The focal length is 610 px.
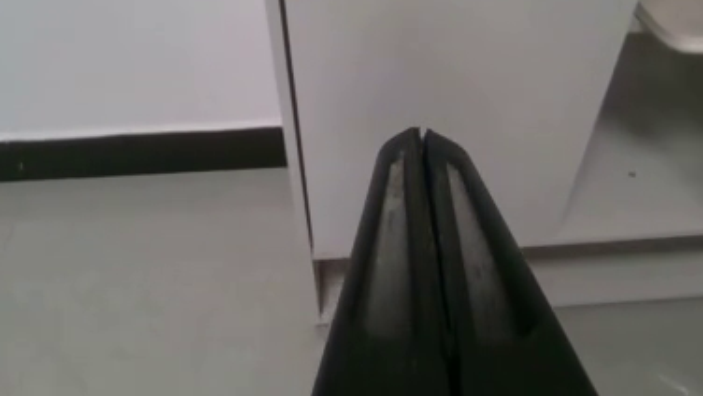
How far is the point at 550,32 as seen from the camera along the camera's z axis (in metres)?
0.39

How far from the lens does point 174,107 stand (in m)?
0.73

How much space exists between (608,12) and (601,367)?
408mm

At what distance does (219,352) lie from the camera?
653 mm

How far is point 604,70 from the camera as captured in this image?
1.372 feet

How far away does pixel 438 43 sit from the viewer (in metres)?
0.39

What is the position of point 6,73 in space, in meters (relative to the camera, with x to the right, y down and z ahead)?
(-0.391, -0.141, 0.689)

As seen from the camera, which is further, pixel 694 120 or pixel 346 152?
pixel 694 120

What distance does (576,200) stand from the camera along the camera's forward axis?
60.0cm

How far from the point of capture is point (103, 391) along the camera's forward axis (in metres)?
0.63

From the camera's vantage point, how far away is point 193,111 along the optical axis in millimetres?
737

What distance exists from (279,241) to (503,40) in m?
0.41

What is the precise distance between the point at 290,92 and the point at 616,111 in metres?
0.43

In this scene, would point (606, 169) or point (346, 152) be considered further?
point (606, 169)

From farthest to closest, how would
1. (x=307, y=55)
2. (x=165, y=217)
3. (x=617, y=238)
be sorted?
1. (x=165, y=217)
2. (x=617, y=238)
3. (x=307, y=55)

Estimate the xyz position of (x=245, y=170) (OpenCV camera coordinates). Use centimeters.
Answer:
(-13.8, -3.5, 78.7)

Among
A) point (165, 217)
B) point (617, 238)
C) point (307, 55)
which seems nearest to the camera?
point (307, 55)

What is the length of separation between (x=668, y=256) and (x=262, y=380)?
0.48 metres

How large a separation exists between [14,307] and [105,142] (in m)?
0.21

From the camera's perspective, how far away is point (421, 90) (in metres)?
0.42

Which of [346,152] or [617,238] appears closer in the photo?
[346,152]

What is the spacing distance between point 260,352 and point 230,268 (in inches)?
4.35

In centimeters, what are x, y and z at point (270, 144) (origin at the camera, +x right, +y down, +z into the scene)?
(-10.5, -6.8, 77.1)
